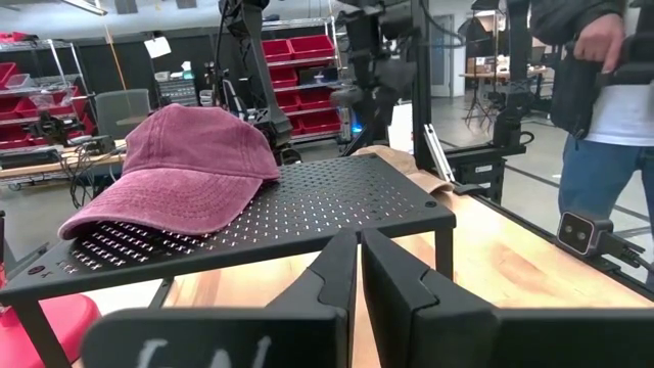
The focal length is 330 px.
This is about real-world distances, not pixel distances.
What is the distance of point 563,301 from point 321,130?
447.6 centimetres

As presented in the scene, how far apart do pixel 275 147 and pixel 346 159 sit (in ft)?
1.069

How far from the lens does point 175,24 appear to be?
4488mm

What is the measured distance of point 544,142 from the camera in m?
3.906

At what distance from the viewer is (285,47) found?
439.3 centimetres

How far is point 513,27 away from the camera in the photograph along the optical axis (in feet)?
2.436

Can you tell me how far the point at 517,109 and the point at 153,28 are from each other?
5030mm

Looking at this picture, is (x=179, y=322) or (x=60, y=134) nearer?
(x=179, y=322)

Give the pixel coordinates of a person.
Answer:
(608,112)

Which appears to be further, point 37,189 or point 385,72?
point 37,189

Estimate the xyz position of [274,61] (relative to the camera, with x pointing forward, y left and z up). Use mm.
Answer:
(4345, 732, 1650)

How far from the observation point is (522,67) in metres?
0.765

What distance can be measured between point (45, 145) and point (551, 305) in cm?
285.2

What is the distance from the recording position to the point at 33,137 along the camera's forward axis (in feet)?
7.533

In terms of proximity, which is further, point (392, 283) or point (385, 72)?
point (385, 72)

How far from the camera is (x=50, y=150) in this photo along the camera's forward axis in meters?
1.858

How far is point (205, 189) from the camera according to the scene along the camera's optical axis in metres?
0.290

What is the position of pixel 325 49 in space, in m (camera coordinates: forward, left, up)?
(4.479, 0.061, 1.868)
